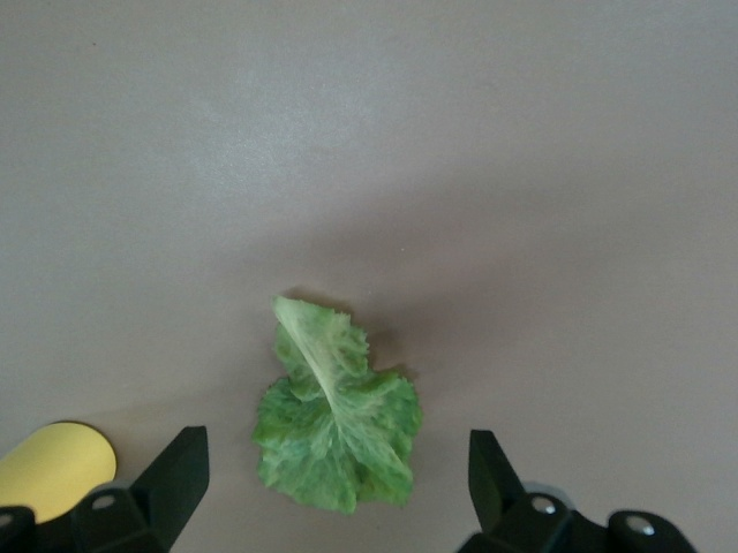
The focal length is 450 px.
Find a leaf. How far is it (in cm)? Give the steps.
Position in the image: (337, 429)
Opposite edges: (264, 397), (420, 422)
Size in pixels = sqrt((420 - 264)**2 + (422 - 397)**2) = 158 px
Actual size ~ 11.2 cm
Depth = focal length * actual size / size in pixels = 450 * 11.2 / 158 = 31.9 cm
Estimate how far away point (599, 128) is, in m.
0.28
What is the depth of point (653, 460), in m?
0.34
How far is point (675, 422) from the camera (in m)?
0.33
